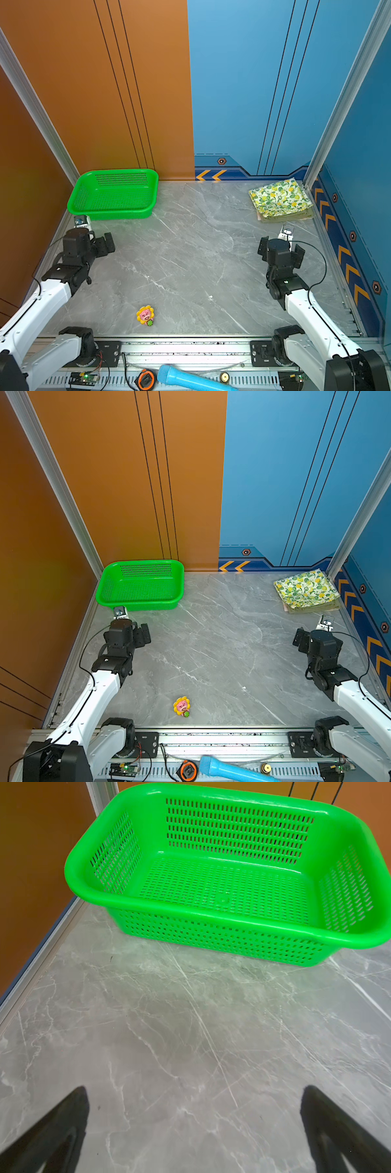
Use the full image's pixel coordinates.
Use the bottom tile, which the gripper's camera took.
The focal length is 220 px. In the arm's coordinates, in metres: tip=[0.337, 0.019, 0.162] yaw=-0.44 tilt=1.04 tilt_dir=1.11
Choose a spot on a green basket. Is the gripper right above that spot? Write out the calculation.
Green basket: pixel (213, 936)
Spot straight below the gripper: (188, 1115)
Error right in the image ≈ 0.027 m
Error up in the image ≈ 0.173 m
Image right, in the arm's axes = (cos(yaw), sin(yaw)) = (cos(-0.44), sin(-0.44)) = (0.905, -0.426)
Image up, in the arm's axes = (-sin(yaw), cos(yaw)) = (0.426, 0.905)
Move = error right × image right + error up × image up = 0.027 × (0.905, -0.426) + 0.173 × (0.426, 0.905) = (0.098, 0.145) m
Goal = tip + move = (0.337, 0.019) + (0.098, 0.145) = (0.435, 0.164) m
Length of the move = √(0.098² + 0.145²) = 0.175 m
Lined up (within 0.02 m)? 0.175 ≥ 0.02, so no
